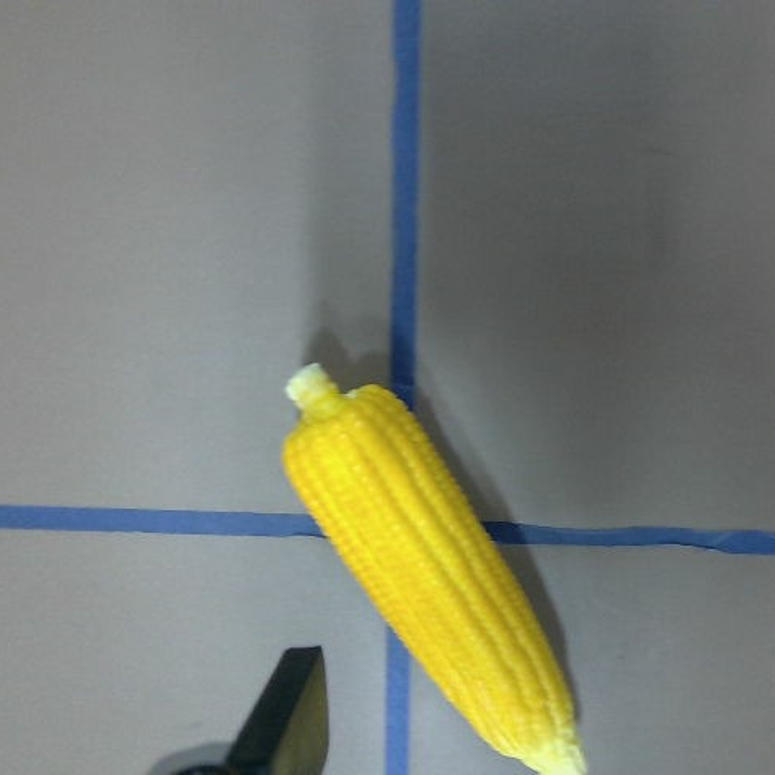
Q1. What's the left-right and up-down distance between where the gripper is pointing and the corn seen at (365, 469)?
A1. Left: 5.5 cm, up: 2.0 cm.

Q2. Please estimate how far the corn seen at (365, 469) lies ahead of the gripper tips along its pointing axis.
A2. 9.6 cm.

